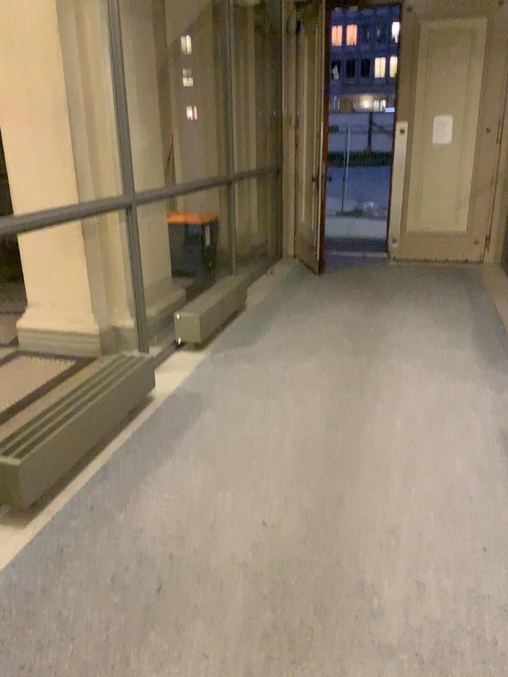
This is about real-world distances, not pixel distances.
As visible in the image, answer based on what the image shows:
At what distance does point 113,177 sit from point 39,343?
1356mm

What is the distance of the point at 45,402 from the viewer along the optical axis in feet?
11.8

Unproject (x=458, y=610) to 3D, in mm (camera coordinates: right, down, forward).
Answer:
(682, 932, 1867)

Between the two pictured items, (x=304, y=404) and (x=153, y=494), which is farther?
(x=304, y=404)

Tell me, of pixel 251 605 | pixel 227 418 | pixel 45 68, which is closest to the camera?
pixel 251 605

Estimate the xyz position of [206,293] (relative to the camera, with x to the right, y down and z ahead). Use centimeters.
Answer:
(-38, -30, 453)

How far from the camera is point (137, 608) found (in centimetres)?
190

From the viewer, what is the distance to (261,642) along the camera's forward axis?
5.81ft

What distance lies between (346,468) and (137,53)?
132 inches

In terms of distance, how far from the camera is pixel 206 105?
4.93m

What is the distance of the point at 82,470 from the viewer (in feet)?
8.77

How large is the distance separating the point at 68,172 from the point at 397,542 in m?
3.12

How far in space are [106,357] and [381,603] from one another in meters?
2.83

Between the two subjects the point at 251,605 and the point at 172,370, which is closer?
the point at 251,605

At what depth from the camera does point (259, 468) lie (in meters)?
2.72

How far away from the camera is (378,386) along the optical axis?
11.9 feet

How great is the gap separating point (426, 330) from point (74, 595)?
3503 mm

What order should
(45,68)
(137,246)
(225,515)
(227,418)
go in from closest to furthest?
(225,515) < (227,418) < (45,68) < (137,246)

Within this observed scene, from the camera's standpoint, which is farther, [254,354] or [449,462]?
[254,354]

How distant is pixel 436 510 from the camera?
93.6 inches

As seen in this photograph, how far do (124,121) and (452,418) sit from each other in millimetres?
2962

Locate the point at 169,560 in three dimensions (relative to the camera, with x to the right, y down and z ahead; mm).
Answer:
(-316, 868, 2121)

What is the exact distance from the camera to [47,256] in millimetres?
4023
